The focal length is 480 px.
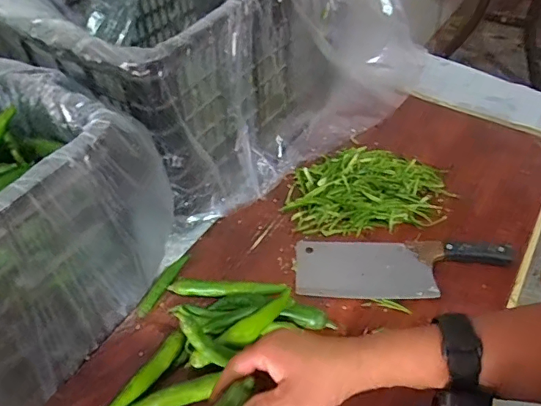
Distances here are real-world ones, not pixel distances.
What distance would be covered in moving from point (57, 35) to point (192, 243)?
31.5cm

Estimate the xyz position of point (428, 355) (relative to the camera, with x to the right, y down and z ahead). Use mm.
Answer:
(122, 118, 372)

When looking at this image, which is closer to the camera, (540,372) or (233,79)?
(540,372)

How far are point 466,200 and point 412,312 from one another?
23.7cm

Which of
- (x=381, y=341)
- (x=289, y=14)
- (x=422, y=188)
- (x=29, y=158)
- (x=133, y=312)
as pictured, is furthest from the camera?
(x=422, y=188)

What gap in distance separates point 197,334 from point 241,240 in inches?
7.39

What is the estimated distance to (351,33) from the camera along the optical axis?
764 millimetres

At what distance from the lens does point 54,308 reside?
51.4 centimetres

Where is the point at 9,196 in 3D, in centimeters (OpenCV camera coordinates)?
(-20.8, -0.5, 38.5)

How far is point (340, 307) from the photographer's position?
2.023ft

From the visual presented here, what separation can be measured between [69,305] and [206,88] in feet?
0.99

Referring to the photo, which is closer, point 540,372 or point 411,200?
point 540,372

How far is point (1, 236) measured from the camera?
39.3cm

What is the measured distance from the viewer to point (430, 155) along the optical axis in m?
0.92

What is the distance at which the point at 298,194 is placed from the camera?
754 millimetres

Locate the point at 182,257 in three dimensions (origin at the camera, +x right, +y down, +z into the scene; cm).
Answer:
(-11.9, 7.4, 65.0)

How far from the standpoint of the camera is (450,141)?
35.57 inches

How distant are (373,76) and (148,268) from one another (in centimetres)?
51.4

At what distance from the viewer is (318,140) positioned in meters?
0.82

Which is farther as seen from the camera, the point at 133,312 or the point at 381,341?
the point at 133,312

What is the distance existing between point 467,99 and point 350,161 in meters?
0.41

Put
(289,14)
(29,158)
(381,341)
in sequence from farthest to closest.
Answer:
1. (289,14)
2. (29,158)
3. (381,341)

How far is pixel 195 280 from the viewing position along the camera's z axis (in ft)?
2.07
